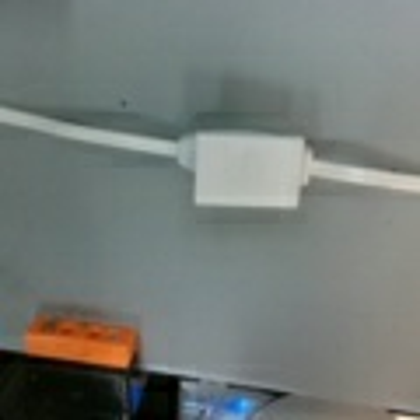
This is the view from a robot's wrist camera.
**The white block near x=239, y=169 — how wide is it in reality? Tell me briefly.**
0.030 m or so.

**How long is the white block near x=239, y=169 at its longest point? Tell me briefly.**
around 0.043 m

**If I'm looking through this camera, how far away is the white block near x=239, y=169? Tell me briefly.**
Around 0.216 m.

